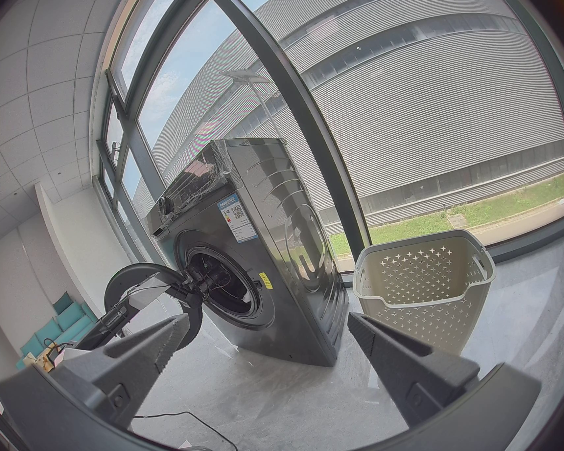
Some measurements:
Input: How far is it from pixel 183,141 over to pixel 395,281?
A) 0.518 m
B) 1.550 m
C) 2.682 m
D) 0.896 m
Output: B
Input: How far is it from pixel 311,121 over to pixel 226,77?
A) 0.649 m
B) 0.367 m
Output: A
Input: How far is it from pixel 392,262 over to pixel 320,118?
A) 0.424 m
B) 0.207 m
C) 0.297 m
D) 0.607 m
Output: D
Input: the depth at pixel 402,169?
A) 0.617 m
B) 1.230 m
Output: A
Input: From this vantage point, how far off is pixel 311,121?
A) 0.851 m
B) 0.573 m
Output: B
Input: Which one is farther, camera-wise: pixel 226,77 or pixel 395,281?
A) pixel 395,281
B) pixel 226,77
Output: B
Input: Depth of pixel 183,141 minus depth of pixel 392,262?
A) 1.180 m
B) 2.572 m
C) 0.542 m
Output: C
